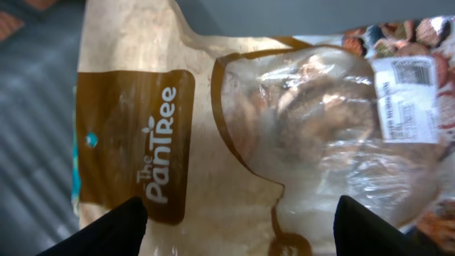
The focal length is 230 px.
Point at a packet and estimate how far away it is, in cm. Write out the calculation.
Pixel: (232, 123)
Opposite edges: (76, 119), (439, 156)
Apparent size = √((439 - 76)² + (156 - 119)²) = 365 px
Physical size ≈ 19.4 cm
Depth = focal length · physical size / apparent size = 230 · 19.4 / 365 = 12.2 cm
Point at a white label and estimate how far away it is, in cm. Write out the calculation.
Pixel: (405, 74)
Opposite edges: (403, 57), (408, 142)
Apparent size = √((408 - 403)² + (142 - 57)²) = 85 px
Physical size ≈ 4.8 cm
Depth = focal length · physical size / apparent size = 230 · 4.8 / 85 = 13.0 cm
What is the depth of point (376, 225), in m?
0.068
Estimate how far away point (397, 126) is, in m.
0.120
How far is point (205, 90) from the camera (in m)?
0.108
